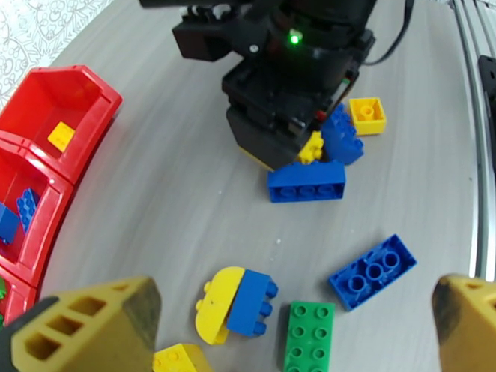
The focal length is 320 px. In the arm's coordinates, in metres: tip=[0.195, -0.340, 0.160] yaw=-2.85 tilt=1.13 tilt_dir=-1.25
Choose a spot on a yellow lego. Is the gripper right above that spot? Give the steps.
Yellow lego: pixel (213, 307)
Spot straight below the gripper: (303, 328)
Offset right in the image ≈ -0.063 m
Offset up in the image ≈ 0.013 m
Image right, in the arm's axes = (cos(yaw), sin(yaw)) = (cos(-2.85), sin(-2.85)) = (-0.958, -0.287)
Image up, in the arm's axes = (-sin(yaw), cos(yaw)) = (0.287, -0.958)
Move = offset right * image right + offset up * image up = -0.063 * (-0.958, -0.287) + 0.013 * (0.287, -0.958) = (0.064, 0.006) m
New position = tip + move = (0.195, -0.340) + (0.064, 0.006) = (0.259, -0.334) m
Distance to move = sqrt(0.064^2 + 0.006^2) = 0.064 m
Lined up (within 0.02 m)? 0.064 >= 0.02, so no
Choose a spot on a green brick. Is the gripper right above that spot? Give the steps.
Green brick: pixel (311, 318)
Spot straight below the gripper: (303, 328)
Offset right in the image ≈ 0.005 m
Offset up in the image ≈ 0.008 m
Image right, in the arm's axes = (cos(yaw), sin(yaw)) = (cos(-2.85), sin(-2.85)) = (-0.958, -0.287)
Image up, in the arm's axes = (-sin(yaw), cos(yaw)) = (0.287, -0.958)
Move = offset right * image right + offset up * image up = 0.005 * (-0.958, -0.287) + 0.008 * (0.287, -0.958) = (-0.002, -0.009) m
New position = tip + move = (0.195, -0.340) + (-0.002, -0.009) = (0.193, -0.349) m
Distance to move = sqrt((-0.002)^2 + (-0.009)^2) = 0.009 m
Lined up (within 0.02 m)? 0.009 < 0.02, so yes
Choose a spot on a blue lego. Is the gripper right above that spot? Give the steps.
Blue lego: pixel (363, 278)
Spot straight below the gripper: (303, 328)
Offset right in the image ≈ 0.045 m
Offset up in the image ≈ 0.036 m
Image right, in the arm's axes = (cos(yaw), sin(yaw)) = (cos(-2.85), sin(-2.85)) = (-0.958, -0.287)
Image up, in the arm's axes = (-sin(yaw), cos(yaw)) = (0.287, -0.958)
Move = offset right * image right + offset up * image up = 0.045 * (-0.958, -0.287) + 0.036 * (0.287, -0.958) = (-0.033, -0.047) m
New position = tip + move = (0.195, -0.340) + (-0.033, -0.047) = (0.162, -0.387) m
Distance to move = sqrt((-0.033)^2 + (-0.047)^2) = 0.057 m
Lined up (within 0.02 m)? 0.057 >= 0.02, so no
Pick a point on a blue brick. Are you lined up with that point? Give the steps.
Blue brick: pixel (319, 180)
Spot straight below the gripper: (303, 328)
Offset right in the image ≈ 0.015 m
Offset up in the image ≈ 0.113 m
Image right, in the arm's axes = (cos(yaw), sin(yaw)) = (cos(-2.85), sin(-2.85)) = (-0.958, -0.287)
Image up, in the arm's axes = (-sin(yaw), cos(yaw)) = (0.287, -0.958)
Move = offset right * image right + offset up * image up = 0.015 * (-0.958, -0.287) + 0.113 * (0.287, -0.958) = (0.018, -0.113) m
New position = tip + move = (0.195, -0.340) + (0.018, -0.113) = (0.213, -0.453) m
Distance to move = sqrt(0.018^2 + (-0.113)^2) = 0.114 m
Lined up (within 0.02 m)? 0.114 >= 0.02, so no
